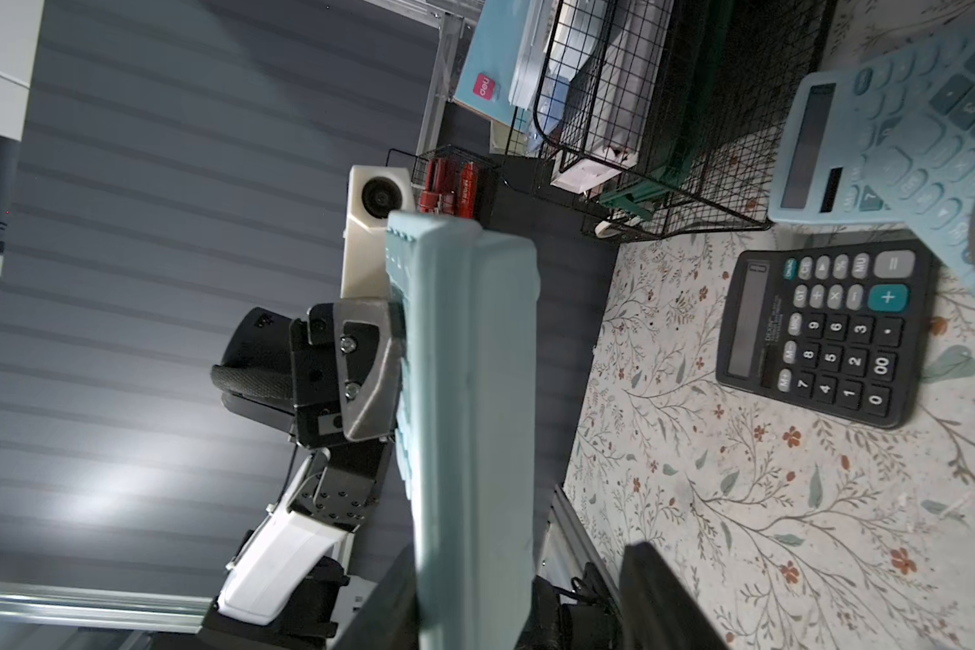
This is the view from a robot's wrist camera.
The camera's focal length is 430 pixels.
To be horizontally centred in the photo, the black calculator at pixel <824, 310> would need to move left.
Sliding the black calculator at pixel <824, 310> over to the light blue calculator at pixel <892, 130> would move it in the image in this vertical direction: up.
